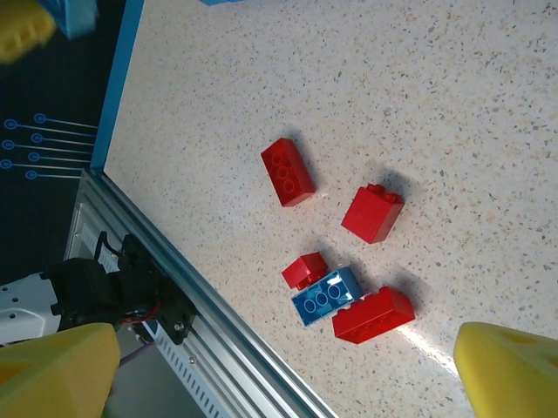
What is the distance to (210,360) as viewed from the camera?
45.9 centimetres

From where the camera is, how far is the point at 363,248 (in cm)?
31.9

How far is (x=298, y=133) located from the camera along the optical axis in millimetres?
359

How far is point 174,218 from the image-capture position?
1.630ft

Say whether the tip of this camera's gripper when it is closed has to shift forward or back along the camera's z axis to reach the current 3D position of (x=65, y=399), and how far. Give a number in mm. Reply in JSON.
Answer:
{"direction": "back", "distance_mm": 21}

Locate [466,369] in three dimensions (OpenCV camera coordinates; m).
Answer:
(0.049, 0.041, 0.088)

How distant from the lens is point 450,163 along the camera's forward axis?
0.271 meters

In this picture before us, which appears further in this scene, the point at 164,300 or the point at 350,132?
the point at 164,300

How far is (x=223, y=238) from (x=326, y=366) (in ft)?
0.633

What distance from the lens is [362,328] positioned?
293mm

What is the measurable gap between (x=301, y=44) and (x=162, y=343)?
0.464m

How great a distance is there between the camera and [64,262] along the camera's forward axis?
0.428 metres

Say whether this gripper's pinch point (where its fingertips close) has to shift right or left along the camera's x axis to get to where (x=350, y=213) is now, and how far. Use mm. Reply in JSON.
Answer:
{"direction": "right", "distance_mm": 58}

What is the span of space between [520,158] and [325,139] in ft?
0.537

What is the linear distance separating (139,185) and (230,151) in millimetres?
214

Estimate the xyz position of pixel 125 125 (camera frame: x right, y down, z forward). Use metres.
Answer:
(-0.261, -0.147, 0.574)

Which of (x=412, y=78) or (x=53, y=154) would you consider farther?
(x=53, y=154)

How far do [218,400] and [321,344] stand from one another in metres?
0.196

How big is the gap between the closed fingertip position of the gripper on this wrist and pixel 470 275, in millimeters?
226

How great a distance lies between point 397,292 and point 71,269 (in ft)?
1.266

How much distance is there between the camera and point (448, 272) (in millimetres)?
274

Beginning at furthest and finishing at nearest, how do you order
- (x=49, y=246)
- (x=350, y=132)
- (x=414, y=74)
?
(x=49, y=246), (x=350, y=132), (x=414, y=74)

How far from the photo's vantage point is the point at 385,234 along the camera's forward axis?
11.74 inches

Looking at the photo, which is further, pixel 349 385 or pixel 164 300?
pixel 164 300

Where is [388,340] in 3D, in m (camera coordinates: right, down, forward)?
(0.098, 0.116, 0.307)

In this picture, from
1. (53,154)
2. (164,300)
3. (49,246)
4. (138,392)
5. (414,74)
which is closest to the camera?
(414,74)

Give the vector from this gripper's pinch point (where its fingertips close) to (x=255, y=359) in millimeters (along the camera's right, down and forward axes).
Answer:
(-31, 142, 316)
